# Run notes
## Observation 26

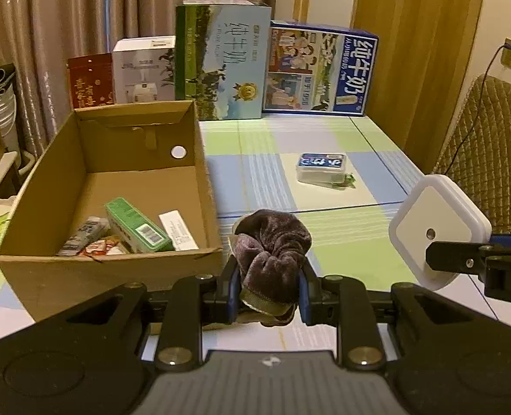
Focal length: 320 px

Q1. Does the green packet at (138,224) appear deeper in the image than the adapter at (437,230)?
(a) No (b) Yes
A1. b

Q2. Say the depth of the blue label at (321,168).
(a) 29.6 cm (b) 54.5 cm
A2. b

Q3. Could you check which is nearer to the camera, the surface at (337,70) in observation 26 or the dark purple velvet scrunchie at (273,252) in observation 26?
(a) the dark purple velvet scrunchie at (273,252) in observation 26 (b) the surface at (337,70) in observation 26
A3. a

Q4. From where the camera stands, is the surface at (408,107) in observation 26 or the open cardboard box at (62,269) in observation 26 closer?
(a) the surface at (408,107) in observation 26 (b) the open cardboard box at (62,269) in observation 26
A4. b

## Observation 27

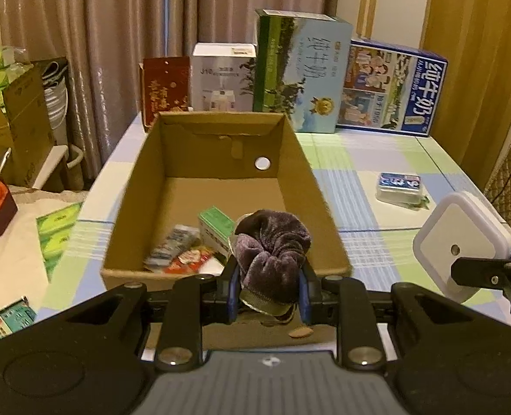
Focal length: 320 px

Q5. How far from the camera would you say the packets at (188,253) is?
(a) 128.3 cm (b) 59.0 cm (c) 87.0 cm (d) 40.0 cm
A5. d

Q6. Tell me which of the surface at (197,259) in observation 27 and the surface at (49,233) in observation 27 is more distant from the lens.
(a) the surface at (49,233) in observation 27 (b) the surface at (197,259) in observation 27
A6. a

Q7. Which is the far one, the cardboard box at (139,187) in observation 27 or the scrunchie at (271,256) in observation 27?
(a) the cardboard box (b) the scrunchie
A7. a

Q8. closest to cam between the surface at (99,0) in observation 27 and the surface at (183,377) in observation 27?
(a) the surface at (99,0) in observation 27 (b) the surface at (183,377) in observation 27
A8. b

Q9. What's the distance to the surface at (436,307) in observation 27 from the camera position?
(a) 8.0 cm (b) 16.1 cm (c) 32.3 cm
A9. a

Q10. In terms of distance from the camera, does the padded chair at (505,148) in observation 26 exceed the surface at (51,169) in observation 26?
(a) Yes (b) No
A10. a

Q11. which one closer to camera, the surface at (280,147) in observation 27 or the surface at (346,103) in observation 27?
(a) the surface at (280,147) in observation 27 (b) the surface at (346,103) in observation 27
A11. a

